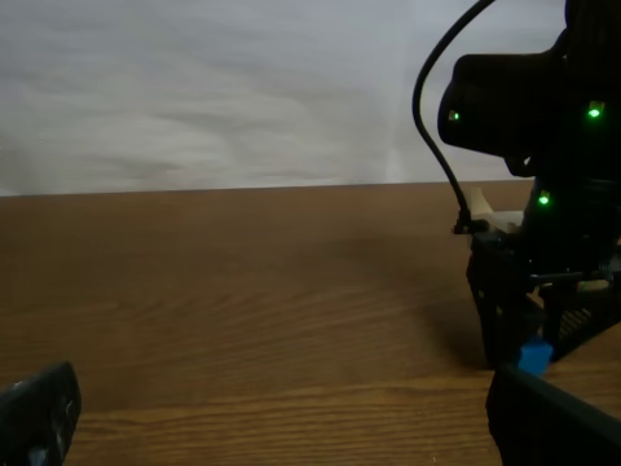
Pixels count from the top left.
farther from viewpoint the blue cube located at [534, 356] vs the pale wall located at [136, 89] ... the pale wall
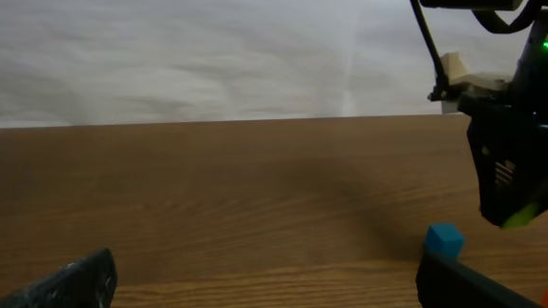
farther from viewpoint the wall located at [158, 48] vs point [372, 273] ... the wall located at [158, 48]
